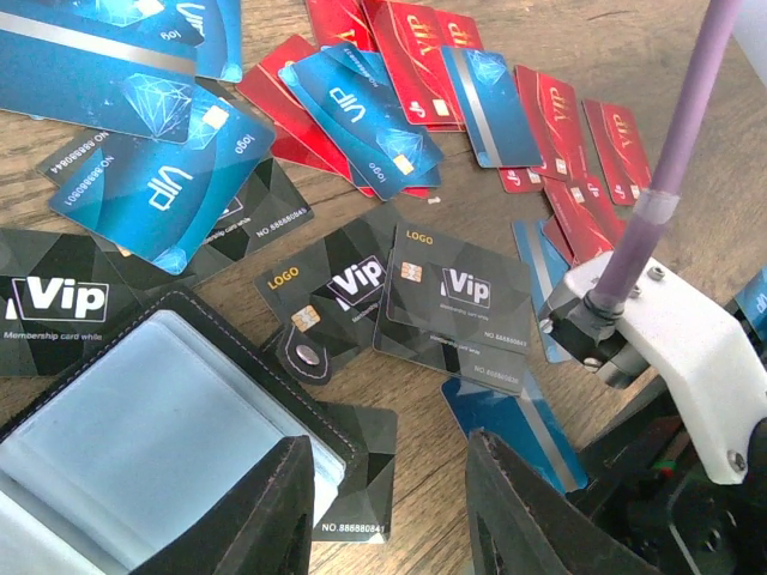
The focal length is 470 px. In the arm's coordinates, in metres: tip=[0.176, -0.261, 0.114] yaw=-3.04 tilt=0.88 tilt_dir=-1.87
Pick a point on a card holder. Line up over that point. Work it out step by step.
Card holder: at (145, 434)
Where the gripper would land: (279, 463)
Gap right in the picture ≈ -0.049 m
Gap up in the picture ≈ 0.009 m
Picture right, in the arm's axes = (cos(yaw), sin(yaw)) = (cos(-3.04), sin(-3.04)) = (-0.995, -0.101)
Picture up, in the arm's axes = (-sin(yaw), cos(yaw)) = (0.101, -0.995)
Move = gap right × picture right + gap up × picture up = -0.049 × (-0.995, -0.101) + 0.009 × (0.101, -0.995) = (0.050, -0.004) m
New position = tip + move = (0.176, -0.261) + (0.050, -0.004) = (0.226, -0.265) m
Distance to move = √(0.050² + (-0.004)²) = 0.050 m
Lined up before moving (within 0.02 m)? 0.050 ≥ 0.02, so no
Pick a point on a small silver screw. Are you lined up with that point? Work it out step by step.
Small silver screw: at (656, 272)
Where the gripper would land: (279, 463)
Gap right in the picture ≈ 0.103 m
Gap up in the picture ≈ 0.061 m
Picture right, in the arm's axes = (cos(yaw), sin(yaw)) = (cos(-3.04), sin(-3.04)) = (-0.995, -0.101)
Picture up, in the arm's axes = (-sin(yaw), cos(yaw)) = (0.101, -0.995)
Move = gap right × picture right + gap up × picture up = 0.103 × (-0.995, -0.101) + 0.061 × (0.101, -0.995) = (-0.096, -0.071) m
New position = tip + move = (0.176, -0.261) + (-0.096, -0.071) = (0.080, -0.332) m
Distance to move = √((-0.096)² + (-0.071)²) = 0.119 m
Lined up (within 0.02 m)? 0.119 ≥ 0.02, so no
